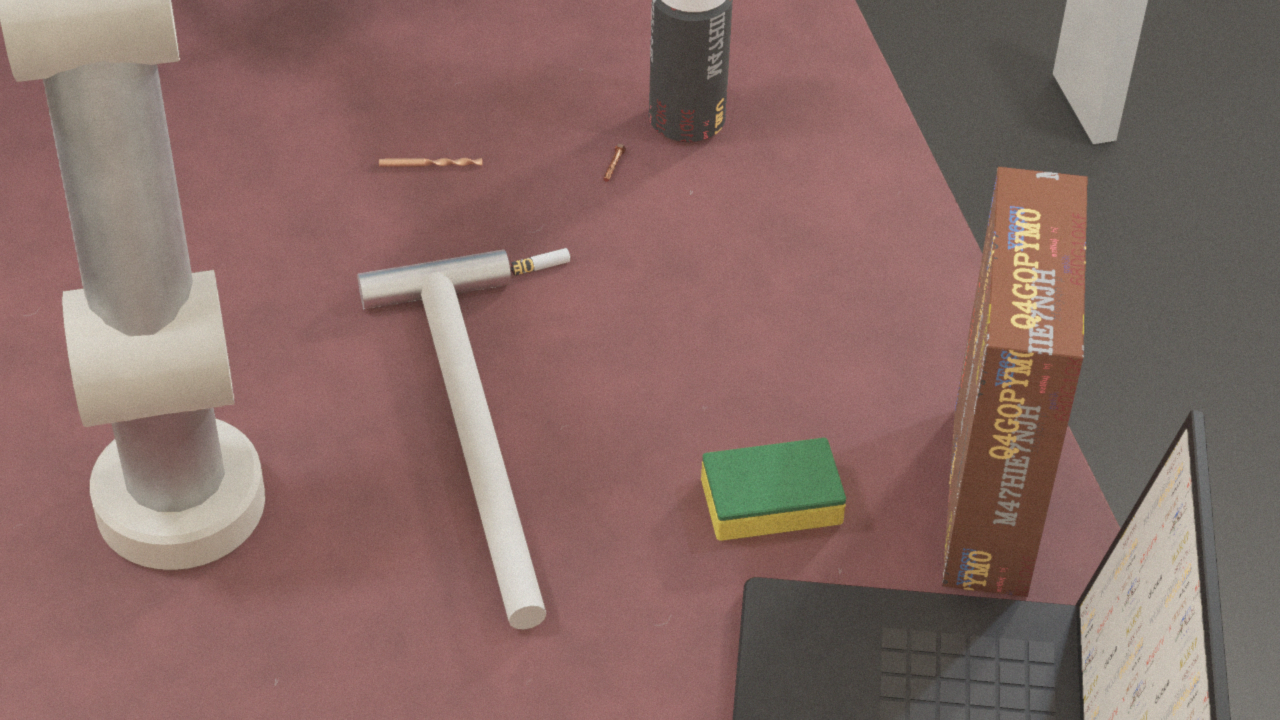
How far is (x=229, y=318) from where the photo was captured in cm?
171.6

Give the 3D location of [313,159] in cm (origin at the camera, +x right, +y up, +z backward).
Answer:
(-25.7, 15.8, -183.4)

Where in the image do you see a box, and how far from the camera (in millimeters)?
(1016, 380), 1404 millimeters

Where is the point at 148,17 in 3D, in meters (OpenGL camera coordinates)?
(-0.280, 0.195, -1.329)

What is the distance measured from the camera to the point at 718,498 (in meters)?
1.573

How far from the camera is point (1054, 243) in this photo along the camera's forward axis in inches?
56.96

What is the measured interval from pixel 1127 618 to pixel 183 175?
82.0 centimetres

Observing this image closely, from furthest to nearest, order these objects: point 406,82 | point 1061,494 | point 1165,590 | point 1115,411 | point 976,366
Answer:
point 1115,411
point 406,82
point 1061,494
point 976,366
point 1165,590

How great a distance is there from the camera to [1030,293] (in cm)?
141.7

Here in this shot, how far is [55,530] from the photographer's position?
1579mm

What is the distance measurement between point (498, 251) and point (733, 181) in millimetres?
209

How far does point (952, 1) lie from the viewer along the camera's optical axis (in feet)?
11.389

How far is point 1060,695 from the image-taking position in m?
1.489

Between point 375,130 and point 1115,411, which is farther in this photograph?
point 1115,411

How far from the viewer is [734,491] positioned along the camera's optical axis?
1577 mm

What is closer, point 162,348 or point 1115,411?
point 162,348

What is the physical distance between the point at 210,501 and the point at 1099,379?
1.655 meters

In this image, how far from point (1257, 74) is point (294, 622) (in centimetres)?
223.1
